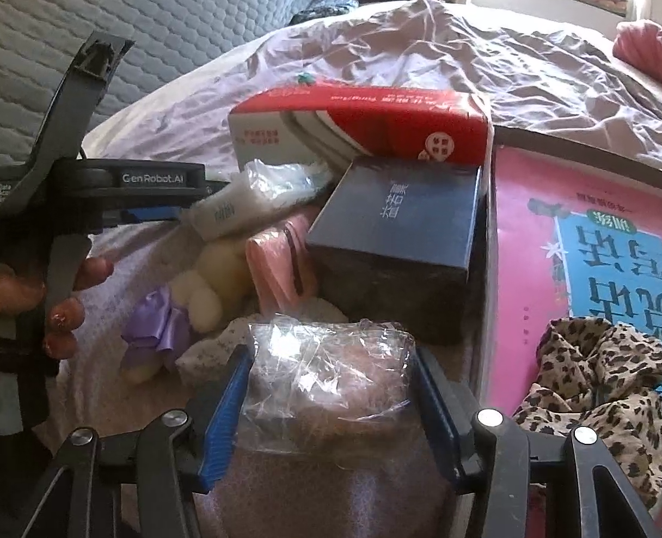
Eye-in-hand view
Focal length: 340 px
The depth at the leopard scrunchie near column 604, row 383 is 96 mm.
The pink pouch near column 277, row 263 lies at roughly 140 mm from the camera.
The purple bow near column 157, row 326 has a depth from the camera of 138 mm.
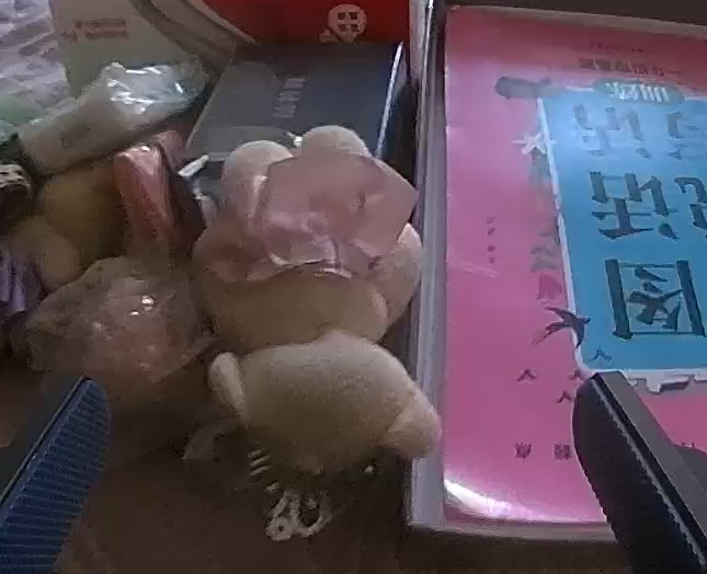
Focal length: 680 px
The depth at the spot at column 563, row 233 is 264 mm.
The plush bunny near column 317, row 293 lies at roughly 183 mm from the camera.
The pink book near column 679, row 260 has a depth from the camera of 252 mm.
